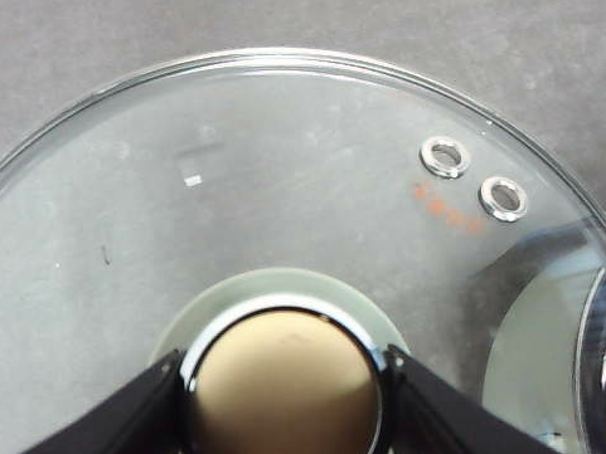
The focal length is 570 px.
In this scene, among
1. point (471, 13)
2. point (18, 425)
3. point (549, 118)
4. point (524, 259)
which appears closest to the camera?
point (18, 425)

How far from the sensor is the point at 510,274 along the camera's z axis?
40.6 centimetres

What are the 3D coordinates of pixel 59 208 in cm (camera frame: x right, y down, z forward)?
(-18.1, -1.4, 42.3)

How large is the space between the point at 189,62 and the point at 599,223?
0.15m

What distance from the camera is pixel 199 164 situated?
1.433 ft

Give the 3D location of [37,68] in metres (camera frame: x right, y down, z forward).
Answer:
(-0.218, -0.130, 0.472)

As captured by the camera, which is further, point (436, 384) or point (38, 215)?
point (38, 215)

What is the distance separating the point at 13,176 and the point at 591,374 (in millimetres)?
248

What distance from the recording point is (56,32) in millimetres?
485

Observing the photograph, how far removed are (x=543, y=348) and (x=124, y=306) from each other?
0.891 ft

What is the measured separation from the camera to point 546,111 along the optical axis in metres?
0.47

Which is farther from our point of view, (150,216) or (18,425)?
(150,216)

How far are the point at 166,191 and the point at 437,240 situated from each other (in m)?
0.20

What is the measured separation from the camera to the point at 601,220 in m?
0.19

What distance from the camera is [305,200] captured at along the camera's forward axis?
0.43 metres

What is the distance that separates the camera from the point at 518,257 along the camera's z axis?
40.8cm

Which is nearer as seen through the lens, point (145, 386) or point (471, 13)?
point (145, 386)

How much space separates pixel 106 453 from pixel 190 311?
2.27 inches

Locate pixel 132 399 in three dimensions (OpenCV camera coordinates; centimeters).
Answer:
(-2.7, 2.8, 9.1)

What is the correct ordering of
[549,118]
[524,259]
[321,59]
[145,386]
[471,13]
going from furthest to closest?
[471,13], [549,118], [524,259], [321,59], [145,386]

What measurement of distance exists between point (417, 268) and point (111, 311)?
0.722 feet

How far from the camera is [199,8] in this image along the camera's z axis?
49.9cm

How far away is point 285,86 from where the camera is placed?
452mm
